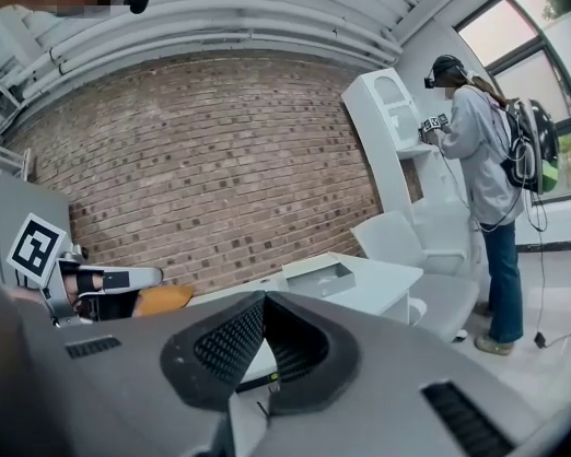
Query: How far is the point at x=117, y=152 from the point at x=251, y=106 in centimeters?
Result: 95.3 cm.
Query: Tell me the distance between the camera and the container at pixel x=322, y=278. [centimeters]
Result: 71.1 cm.
